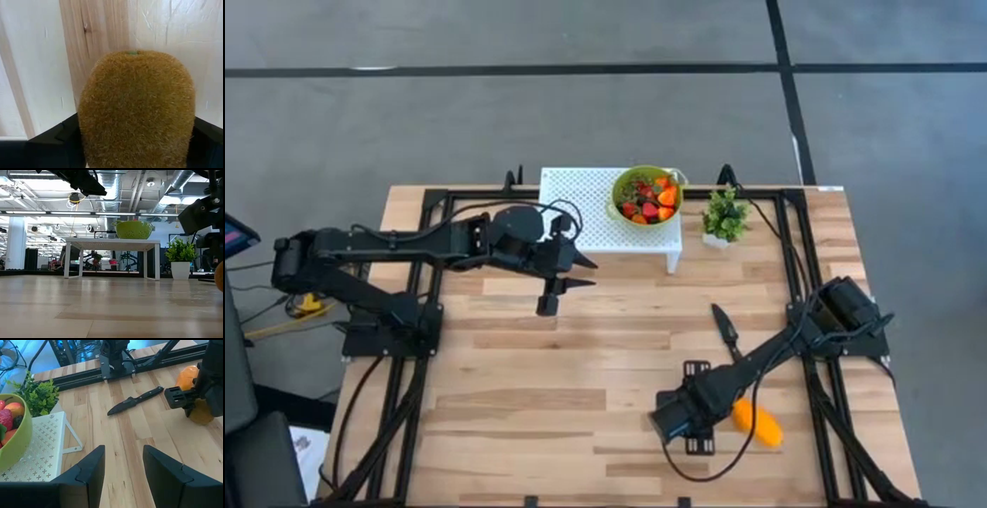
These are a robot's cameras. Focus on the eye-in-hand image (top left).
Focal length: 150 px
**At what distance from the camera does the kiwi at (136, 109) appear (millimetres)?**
approximately 66 millimetres

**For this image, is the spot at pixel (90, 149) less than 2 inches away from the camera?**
no

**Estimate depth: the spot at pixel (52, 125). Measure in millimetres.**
approximately 116 millimetres

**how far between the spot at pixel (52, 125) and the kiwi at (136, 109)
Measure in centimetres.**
approximately 8 centimetres

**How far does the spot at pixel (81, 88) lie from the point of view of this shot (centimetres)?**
approximately 10 centimetres

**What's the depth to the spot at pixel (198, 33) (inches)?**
approximately 3 inches

